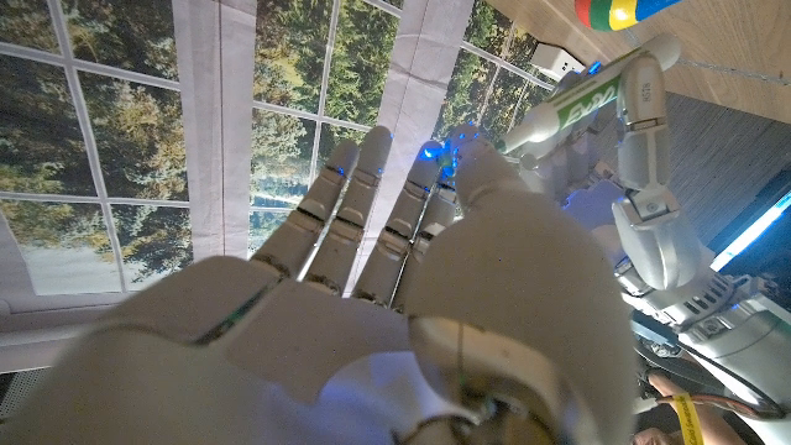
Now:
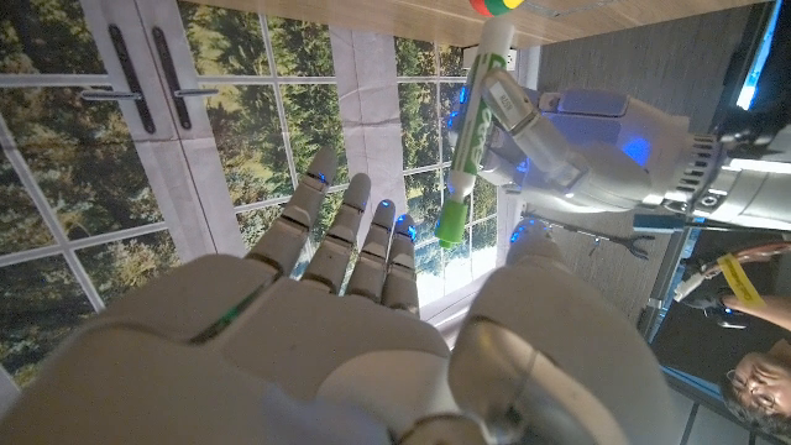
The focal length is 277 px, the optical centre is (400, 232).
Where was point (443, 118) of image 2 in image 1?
[489, 104]
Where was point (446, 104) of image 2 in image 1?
[498, 92]
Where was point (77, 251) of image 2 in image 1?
[79, 72]
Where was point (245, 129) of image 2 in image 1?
[291, 23]
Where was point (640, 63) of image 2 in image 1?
[694, 138]
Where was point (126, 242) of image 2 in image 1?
[133, 86]
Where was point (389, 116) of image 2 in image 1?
[438, 79]
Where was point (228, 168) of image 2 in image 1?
[259, 57]
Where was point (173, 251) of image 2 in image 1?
[179, 117]
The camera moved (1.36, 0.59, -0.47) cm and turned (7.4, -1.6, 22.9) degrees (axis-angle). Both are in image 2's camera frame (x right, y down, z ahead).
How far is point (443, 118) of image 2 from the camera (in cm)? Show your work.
In image 1: (489, 104)
Lens distortion: small, but non-square pixels can throw off triangulation
Depth by eye ≈ 72.1 cm
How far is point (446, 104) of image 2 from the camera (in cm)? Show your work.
In image 1: (498, 92)
Lens distortion: small, but non-square pixels can throw off triangulation
Depth by eye ≈ 71.7 cm
